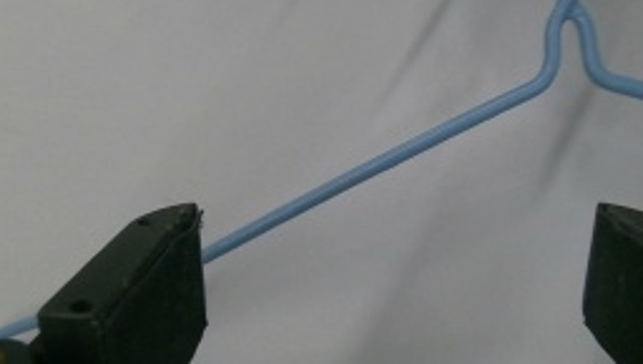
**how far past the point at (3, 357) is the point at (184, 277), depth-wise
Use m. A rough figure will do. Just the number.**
0.02

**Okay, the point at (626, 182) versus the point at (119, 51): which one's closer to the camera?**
point at (626, 182)

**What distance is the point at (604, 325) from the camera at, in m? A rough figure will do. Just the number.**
0.09

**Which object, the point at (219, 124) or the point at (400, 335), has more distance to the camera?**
point at (219, 124)

